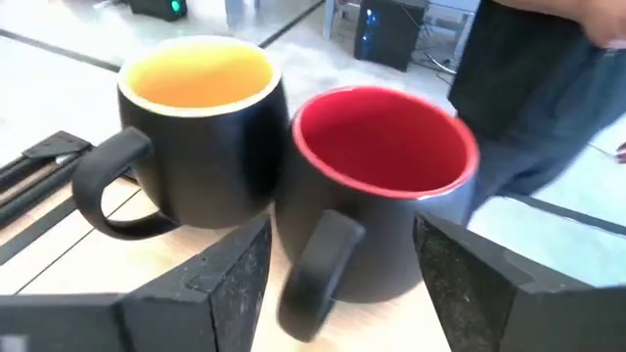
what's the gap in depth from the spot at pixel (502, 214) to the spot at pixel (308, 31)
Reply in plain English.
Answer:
I'd say 1.2 metres.
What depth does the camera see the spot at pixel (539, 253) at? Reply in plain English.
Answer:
Maybe 1.3 metres.
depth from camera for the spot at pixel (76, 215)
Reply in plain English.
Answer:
It's roughly 0.4 metres from the lens.
